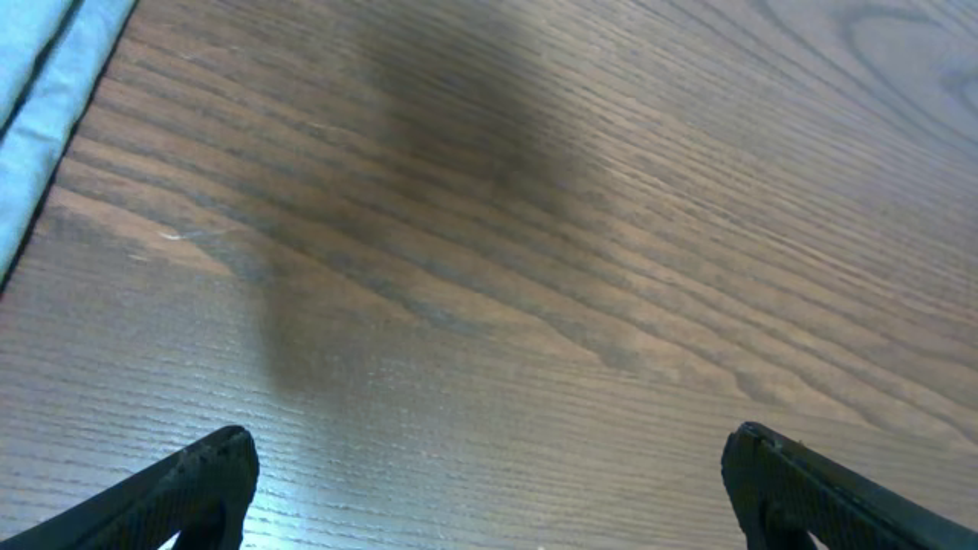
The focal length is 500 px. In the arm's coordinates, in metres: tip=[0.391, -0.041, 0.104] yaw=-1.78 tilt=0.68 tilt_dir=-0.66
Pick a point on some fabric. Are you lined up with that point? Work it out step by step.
Fabric: pixel (58, 32)
Spot straight below the gripper: (396, 397)
Gap right in the image: about -0.124 m
Gap up in the image: about 0.126 m
Image right, in the arm's axes = (cos(yaw), sin(yaw)) = (cos(-1.78), sin(-1.78)) = (-0.208, -0.978)
Image up, in the arm's axes = (-sin(yaw), cos(yaw)) = (0.978, -0.208)
Move = gap right * image right + gap up * image up = -0.124 * (-0.208, -0.978) + 0.126 * (0.978, -0.208) = (0.149, 0.095) m
Target = tip + move = (0.391, -0.041) + (0.149, 0.095) = (0.540, 0.054) m
Length of the move = sqrt(0.149^2 + 0.095^2) = 0.177 m
Lined up (within 0.02 m)? 0.177 >= 0.02, so no
